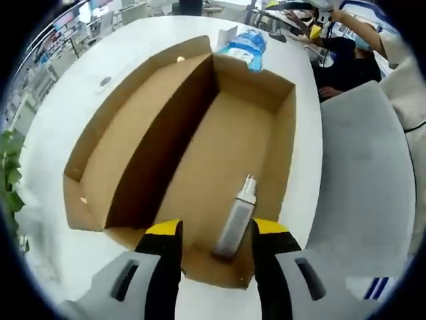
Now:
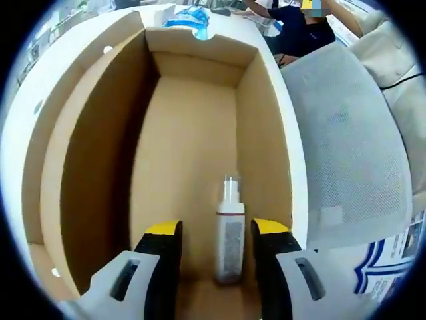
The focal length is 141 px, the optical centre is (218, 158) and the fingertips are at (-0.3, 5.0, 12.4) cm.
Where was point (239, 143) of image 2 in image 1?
[266, 156]
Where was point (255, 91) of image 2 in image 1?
[284, 120]
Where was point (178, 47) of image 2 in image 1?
[235, 72]
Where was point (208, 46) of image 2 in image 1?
[257, 77]
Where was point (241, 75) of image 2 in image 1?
[280, 104]
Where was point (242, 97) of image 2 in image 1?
[276, 122]
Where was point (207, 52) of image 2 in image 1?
[256, 81]
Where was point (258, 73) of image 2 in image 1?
[290, 106]
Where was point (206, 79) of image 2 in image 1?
[253, 101]
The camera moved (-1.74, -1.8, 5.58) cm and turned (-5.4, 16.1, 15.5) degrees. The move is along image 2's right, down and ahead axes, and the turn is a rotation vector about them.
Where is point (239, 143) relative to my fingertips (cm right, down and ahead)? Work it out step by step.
Same point in image 1: (266, 156)
Lens distortion: too large to triangulate
Depth ≈ 17.9 cm
Right of the camera ≈ 2.8 cm
Down from the camera ≈ -2.0 cm
From the fingertips = (right, down, depth) − fingertips = (2.8, -2.0, 17.9) − (-0.3, 5.0, 12.4) = (3.1, -7.0, 5.5) cm
Between the fingers? no
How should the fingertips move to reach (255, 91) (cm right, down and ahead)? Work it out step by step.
Same point in image 1: (284, 120)
Lens distortion: too large to triangulate
Depth ≈ 14.8 cm
Right of the camera ≈ 4.4 cm
Down from the camera ≈ -7.9 cm
From the fingertips = (right, down, depth) − fingertips = (4.4, -7.9, 14.8) − (-0.3, 5.0, 12.4) = (4.7, -12.9, 2.4) cm
Between the fingers? no
